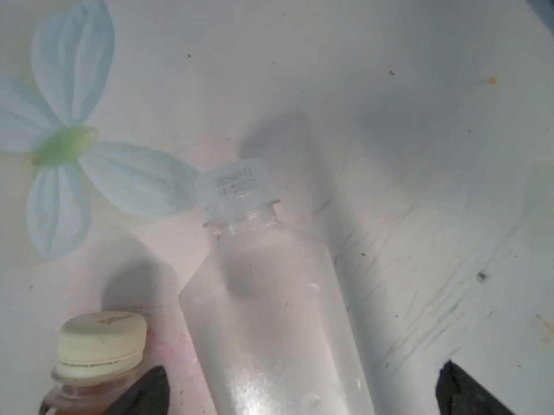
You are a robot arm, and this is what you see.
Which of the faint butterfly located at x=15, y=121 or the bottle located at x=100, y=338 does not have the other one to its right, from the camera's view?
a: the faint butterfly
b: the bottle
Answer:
b
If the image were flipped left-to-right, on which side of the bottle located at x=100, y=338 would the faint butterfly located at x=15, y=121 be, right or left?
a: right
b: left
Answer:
a
